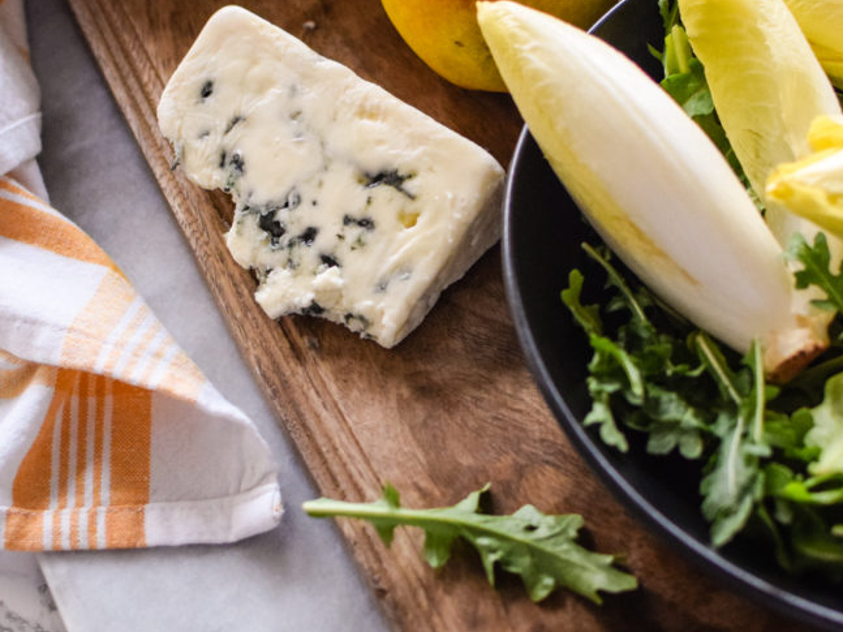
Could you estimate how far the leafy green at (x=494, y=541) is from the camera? 40.1 cm
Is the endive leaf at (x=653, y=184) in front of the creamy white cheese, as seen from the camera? Yes
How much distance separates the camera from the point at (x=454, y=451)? 42.6 cm
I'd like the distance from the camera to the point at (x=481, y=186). 43.0 cm
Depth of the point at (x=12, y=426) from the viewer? 44.8 cm
